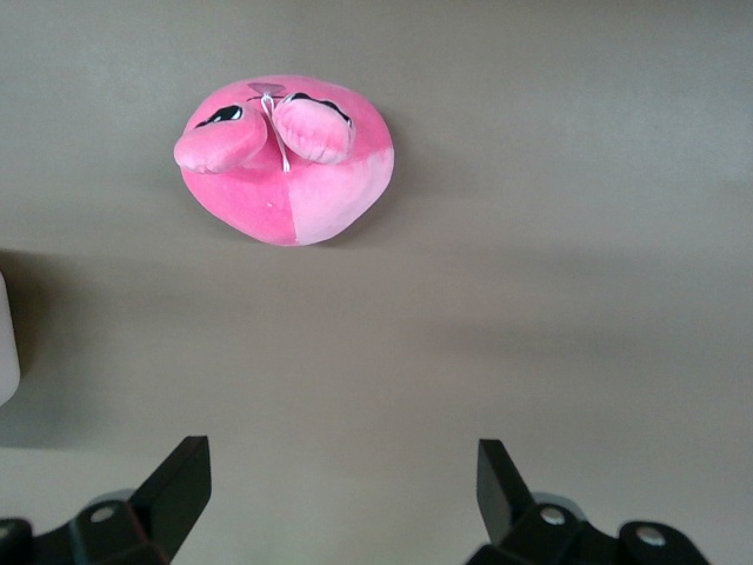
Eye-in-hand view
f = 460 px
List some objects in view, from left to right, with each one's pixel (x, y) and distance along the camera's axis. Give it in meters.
- white plastic object: [10, 370]; 0.513 m
- pink plush toy: [281, 160]; 0.327 m

